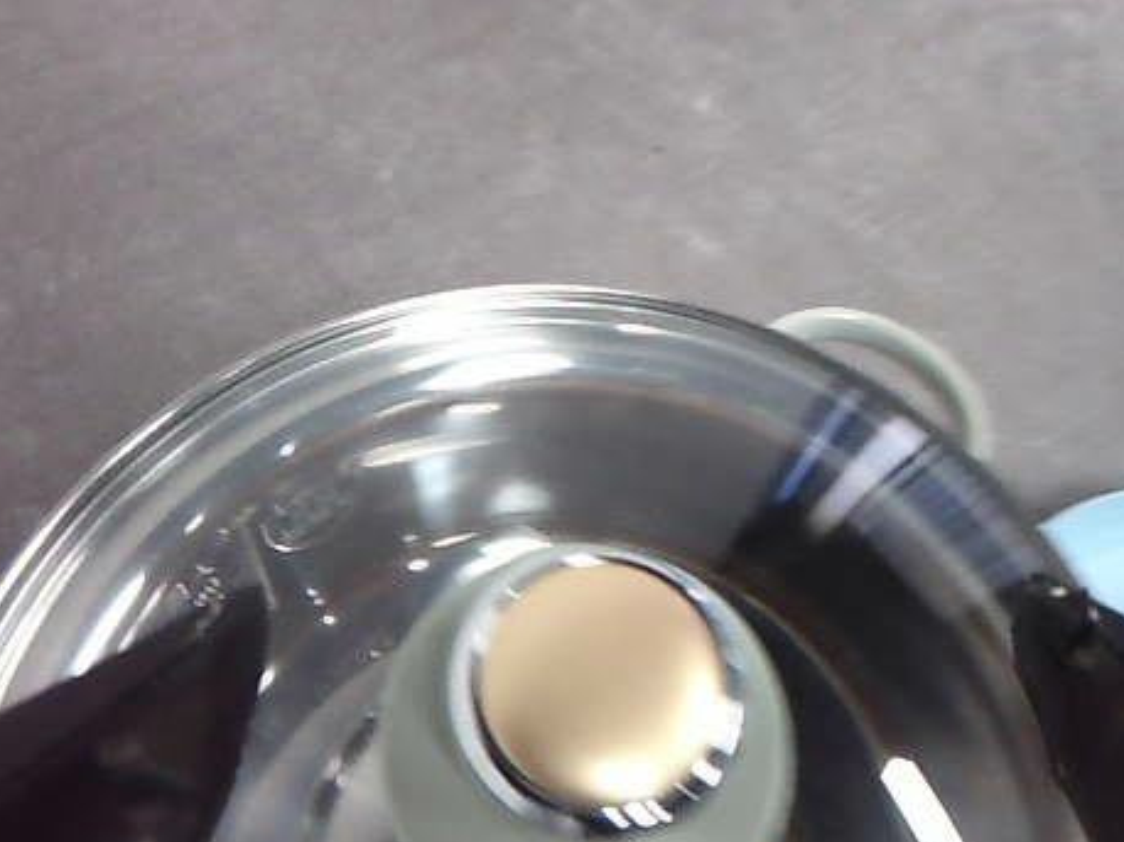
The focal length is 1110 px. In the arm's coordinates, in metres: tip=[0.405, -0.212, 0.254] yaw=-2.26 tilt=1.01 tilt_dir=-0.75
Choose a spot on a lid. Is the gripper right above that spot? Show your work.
Lid: at (801, 563)
Where the gripper would land: (620, 755)
Gap right in the image ≈ 0.053 m
Gap up in the image ≈ 0.085 m
Image right, in the arm's axes = (cos(yaw), sin(yaw)) = (cos(-2.26), sin(-2.26)) = (-0.636, -0.772)
Image up, in the arm's axes = (-sin(yaw), cos(yaw)) = (0.772, -0.636)
Move = gap right × image right + gap up × image up = 0.053 × (-0.636, -0.772) + 0.085 × (0.772, -0.636) = (0.032, -0.095) m
New position = tip + move = (0.405, -0.212) + (0.032, -0.095) = (0.437, -0.307) m
Length of the move = √(0.032² + (-0.095)²) = 0.100 m
Lined up (within 0.02 m)? 0.100 ≥ 0.02, so no
